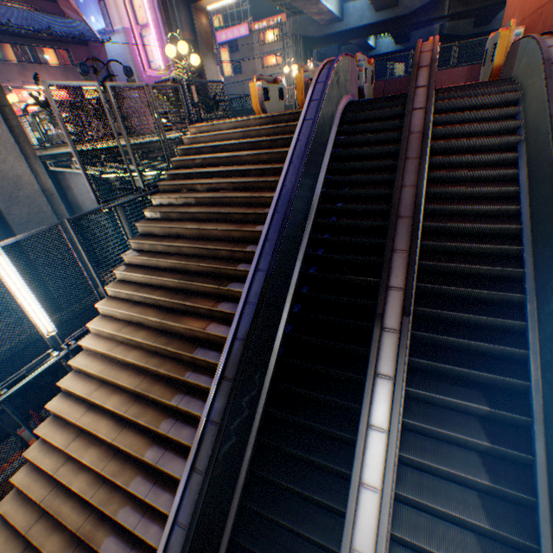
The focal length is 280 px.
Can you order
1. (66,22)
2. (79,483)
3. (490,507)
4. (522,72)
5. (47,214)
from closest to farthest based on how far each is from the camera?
(490,507)
(79,483)
(522,72)
(47,214)
(66,22)

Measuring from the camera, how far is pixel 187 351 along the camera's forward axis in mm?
4980

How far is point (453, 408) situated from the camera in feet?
12.4

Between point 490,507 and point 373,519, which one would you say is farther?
point 490,507

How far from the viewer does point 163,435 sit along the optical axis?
4633 mm

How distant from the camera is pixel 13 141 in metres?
9.93

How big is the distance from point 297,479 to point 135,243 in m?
6.02

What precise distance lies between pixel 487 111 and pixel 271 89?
24.9 feet

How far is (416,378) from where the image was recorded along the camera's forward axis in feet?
13.3

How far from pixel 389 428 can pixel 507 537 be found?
1.87m

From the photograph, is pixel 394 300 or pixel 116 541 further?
pixel 116 541

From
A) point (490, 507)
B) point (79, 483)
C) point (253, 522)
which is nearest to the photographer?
point (490, 507)

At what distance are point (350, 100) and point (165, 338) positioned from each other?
7441 millimetres

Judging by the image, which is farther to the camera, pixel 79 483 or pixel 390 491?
pixel 79 483

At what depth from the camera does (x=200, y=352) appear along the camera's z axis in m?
4.92

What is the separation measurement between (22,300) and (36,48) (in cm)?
2775

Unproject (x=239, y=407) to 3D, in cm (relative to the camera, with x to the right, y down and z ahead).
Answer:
(-50, 179, 379)

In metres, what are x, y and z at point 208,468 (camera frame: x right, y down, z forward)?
(-0.82, 2.33, 3.35)

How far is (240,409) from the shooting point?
3.81 m

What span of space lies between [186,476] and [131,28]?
37839 mm

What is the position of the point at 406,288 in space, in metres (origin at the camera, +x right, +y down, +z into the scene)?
(1.65, 0.15, 3.50)

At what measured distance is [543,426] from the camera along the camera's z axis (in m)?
3.24

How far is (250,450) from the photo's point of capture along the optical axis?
163 inches
